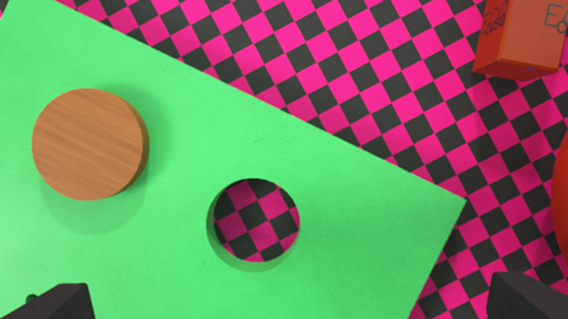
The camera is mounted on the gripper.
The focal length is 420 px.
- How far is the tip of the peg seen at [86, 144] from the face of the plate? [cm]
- Approximately 0.6 cm
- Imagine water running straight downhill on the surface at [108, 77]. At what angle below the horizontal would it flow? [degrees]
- Approximately 0 deg
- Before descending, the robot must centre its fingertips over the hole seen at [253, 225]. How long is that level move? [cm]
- Approximately 1.7 cm
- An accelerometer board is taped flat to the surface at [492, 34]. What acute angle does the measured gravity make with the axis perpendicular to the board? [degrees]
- Approximately 90 deg
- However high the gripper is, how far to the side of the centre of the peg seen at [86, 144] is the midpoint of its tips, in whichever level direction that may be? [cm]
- Approximately 7.6 cm
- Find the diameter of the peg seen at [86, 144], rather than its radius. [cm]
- Approximately 3.6 cm
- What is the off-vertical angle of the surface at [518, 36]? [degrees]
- Approximately 90 deg
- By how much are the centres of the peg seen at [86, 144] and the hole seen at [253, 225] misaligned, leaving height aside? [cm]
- Approximately 5.9 cm
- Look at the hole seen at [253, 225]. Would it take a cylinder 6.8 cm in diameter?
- No
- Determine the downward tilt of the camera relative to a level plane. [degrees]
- Approximately 88 deg
